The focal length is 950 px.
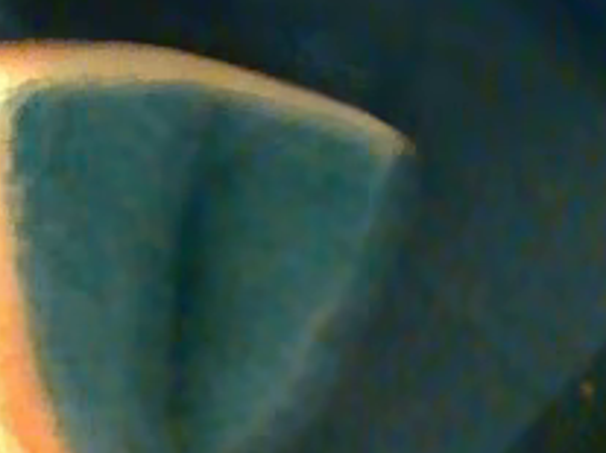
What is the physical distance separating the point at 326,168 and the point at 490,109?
1.07 inches

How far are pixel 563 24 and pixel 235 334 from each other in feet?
0.20

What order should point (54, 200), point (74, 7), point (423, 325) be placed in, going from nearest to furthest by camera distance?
1. point (54, 200)
2. point (74, 7)
3. point (423, 325)

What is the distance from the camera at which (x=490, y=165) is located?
14.1 centimetres

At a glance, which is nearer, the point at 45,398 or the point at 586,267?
the point at 45,398

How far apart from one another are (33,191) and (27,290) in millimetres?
10

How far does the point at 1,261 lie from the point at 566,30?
8.4 centimetres

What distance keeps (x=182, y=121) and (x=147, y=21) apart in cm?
2.3

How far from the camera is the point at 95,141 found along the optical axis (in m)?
0.10

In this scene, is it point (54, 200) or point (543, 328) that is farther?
point (543, 328)

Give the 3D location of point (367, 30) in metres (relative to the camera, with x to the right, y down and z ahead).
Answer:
(0.008, -0.026, 0.132)

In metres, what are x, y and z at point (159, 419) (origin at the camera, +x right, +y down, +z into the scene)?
(-0.017, 0.023, 0.113)

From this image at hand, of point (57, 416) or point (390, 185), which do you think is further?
point (390, 185)

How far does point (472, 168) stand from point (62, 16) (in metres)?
0.06

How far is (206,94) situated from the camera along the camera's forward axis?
110 mm

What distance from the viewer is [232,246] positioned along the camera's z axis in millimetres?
117

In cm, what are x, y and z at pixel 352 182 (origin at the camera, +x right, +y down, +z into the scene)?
(0.6, -0.6, 13.2)

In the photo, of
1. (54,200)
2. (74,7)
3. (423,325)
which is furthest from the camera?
(423,325)

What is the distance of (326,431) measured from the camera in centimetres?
14.6

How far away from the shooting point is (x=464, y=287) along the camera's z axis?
0.476 feet

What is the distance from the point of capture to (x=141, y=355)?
0.11 metres

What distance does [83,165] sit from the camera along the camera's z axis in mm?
100

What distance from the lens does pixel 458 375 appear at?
0.15m
